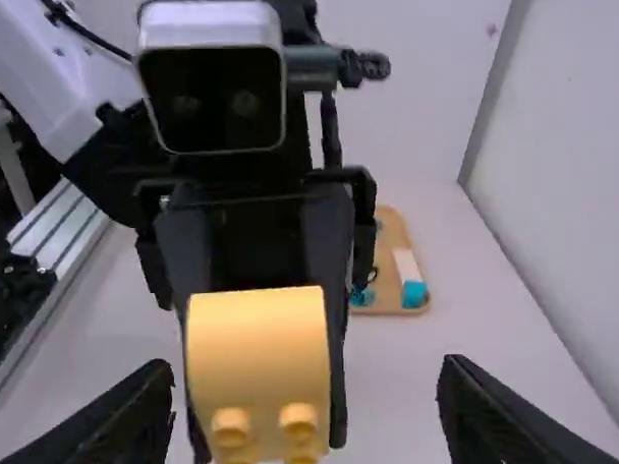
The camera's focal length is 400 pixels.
> Relative to the camera, is the surface at (216, 34) nearer than the surface at (521, 155)? (yes/no)
yes
> Relative to the camera, is the surface at (328, 80) nearer than the surface at (408, 328)? (yes/no)
yes
> Relative to the camera, is the surface at (63, 261) nearer than the surface at (3, 280)? (yes/no)
no
> Does the gap between the lens and the surface at (574, 119) exceed 400mm? (yes/no)
yes
> distance from the surface at (63, 261) to the surface at (521, 155) (millimeters)?
approximately 742mm
